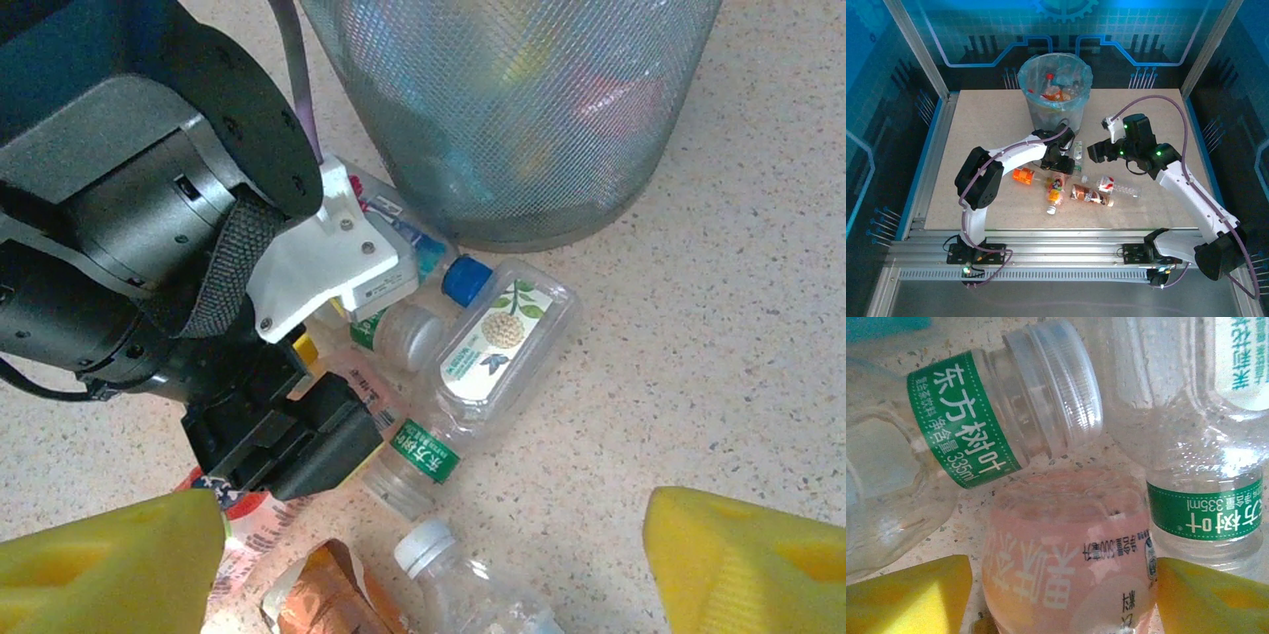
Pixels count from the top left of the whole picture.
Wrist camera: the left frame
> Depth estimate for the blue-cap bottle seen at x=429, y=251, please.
36.2 cm.
